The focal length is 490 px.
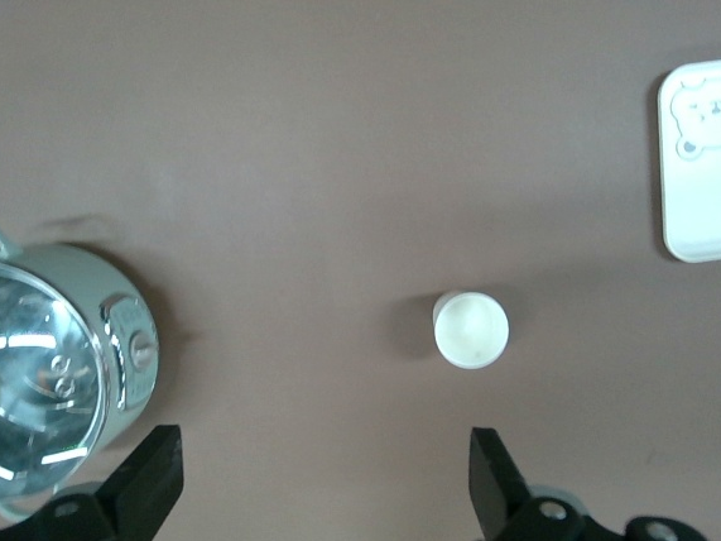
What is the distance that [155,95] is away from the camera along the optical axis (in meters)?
0.558

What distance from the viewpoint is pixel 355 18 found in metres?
0.547

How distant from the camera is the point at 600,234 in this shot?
577 mm

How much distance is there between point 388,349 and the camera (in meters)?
0.595

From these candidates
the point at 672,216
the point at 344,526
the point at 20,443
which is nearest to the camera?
the point at 20,443

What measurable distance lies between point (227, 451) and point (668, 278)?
0.579 meters

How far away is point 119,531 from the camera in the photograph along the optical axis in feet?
0.366

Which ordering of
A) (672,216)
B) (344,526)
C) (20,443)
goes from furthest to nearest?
(344,526), (672,216), (20,443)

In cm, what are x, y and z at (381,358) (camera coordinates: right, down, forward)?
(2.6, 10.7, 59.7)

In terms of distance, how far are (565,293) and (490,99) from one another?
24.5 centimetres

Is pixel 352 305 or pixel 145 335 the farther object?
pixel 352 305

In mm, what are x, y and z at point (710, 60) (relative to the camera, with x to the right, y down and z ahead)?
(396, -238, 552)

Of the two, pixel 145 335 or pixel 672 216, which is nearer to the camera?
pixel 145 335

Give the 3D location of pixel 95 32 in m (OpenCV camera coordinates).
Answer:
(-0.302, -0.272, 0.549)

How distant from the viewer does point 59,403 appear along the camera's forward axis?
0.502 m

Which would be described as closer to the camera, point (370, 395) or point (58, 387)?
point (58, 387)

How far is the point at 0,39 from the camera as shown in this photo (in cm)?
55.0

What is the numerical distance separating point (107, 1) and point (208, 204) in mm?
252

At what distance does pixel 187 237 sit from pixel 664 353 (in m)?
0.593

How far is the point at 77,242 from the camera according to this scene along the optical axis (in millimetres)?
579

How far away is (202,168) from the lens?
0.568m

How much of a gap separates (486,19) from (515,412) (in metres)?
0.464
